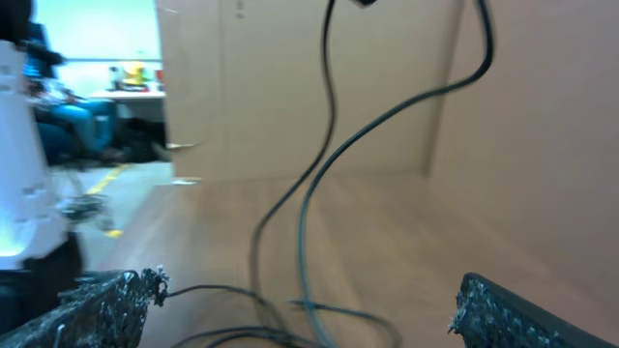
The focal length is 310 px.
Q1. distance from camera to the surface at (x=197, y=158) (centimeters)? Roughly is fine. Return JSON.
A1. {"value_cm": 90}

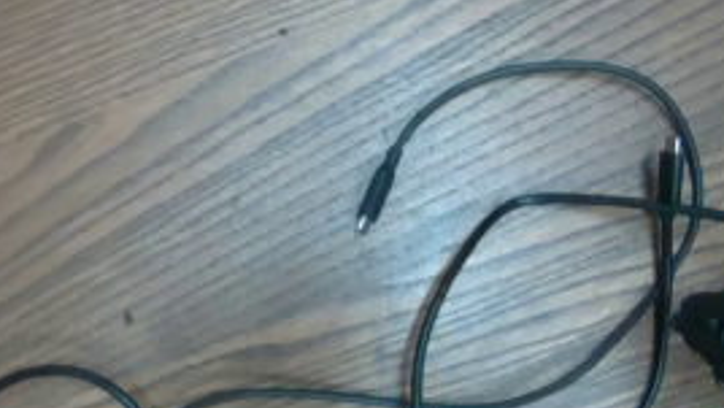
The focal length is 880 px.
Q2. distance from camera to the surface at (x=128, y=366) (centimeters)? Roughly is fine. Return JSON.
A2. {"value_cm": 39}

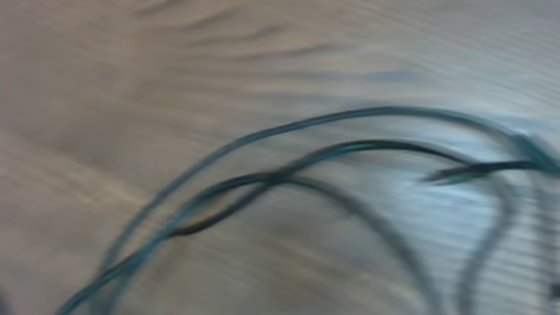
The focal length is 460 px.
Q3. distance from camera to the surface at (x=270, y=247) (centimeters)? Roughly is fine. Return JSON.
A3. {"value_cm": 27}

